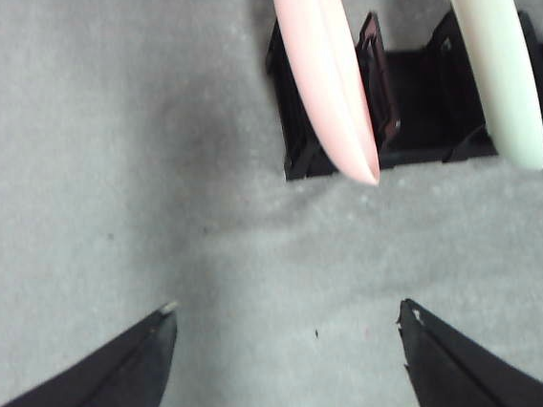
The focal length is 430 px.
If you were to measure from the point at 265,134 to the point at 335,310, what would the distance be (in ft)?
0.546

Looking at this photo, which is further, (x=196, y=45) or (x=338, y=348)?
(x=196, y=45)

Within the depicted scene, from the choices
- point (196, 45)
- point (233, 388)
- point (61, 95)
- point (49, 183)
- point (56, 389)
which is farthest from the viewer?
point (196, 45)

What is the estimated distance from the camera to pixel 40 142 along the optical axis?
361mm

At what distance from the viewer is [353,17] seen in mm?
449

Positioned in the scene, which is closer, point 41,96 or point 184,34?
point 41,96

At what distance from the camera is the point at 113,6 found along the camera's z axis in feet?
1.338

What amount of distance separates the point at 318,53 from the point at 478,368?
0.648ft

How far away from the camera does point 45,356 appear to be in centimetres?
31.6

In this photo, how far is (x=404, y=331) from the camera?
0.373ft

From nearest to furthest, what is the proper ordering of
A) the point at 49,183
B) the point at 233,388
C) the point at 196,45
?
the point at 233,388 → the point at 49,183 → the point at 196,45

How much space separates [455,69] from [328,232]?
0.203 m

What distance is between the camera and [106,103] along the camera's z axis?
1.244 ft

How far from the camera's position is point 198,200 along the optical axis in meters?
0.367

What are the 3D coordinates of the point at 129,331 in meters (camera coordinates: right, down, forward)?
(-0.034, 0.030, 0.104)

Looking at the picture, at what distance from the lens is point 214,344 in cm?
33.5

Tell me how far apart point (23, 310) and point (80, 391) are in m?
0.286

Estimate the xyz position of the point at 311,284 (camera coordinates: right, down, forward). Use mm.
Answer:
(33, 68, 360)

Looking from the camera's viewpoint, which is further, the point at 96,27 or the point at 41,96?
the point at 96,27

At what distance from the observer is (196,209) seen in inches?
14.32

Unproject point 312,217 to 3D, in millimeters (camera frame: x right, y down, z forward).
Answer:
(36, 12, 377)

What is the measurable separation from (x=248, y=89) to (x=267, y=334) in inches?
8.66

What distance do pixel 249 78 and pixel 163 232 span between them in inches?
6.47
